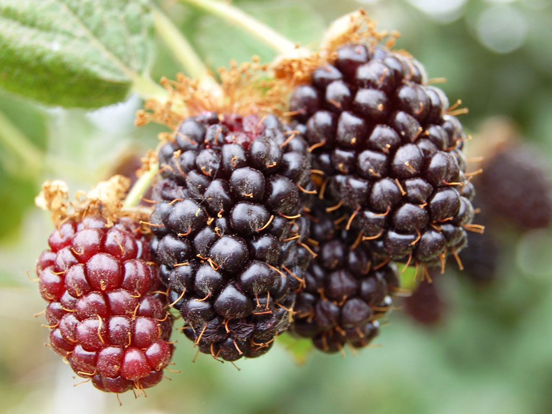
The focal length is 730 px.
### Find the distance between the dried brown calyx at (220,96) and the camera. In meters, please. Number only.
0.081

### Estimate how far from the lens the green stem at (140,186) is. In meters, please. Number only.
0.080

### How much distance separates the camera from the blackberry at (231,229)? In meters, please. Number only.
0.069

### Estimate the distance from the camera to the spot at (353,268). In meters, please. Number only.
0.079

